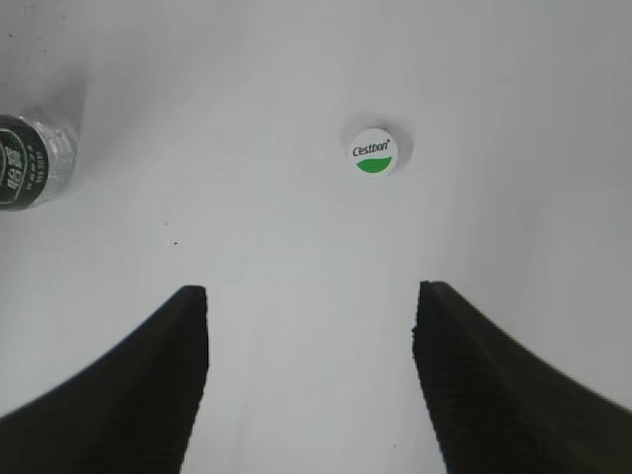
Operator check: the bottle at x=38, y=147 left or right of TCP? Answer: left
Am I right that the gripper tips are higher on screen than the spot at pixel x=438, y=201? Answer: no
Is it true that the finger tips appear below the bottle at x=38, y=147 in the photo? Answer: yes
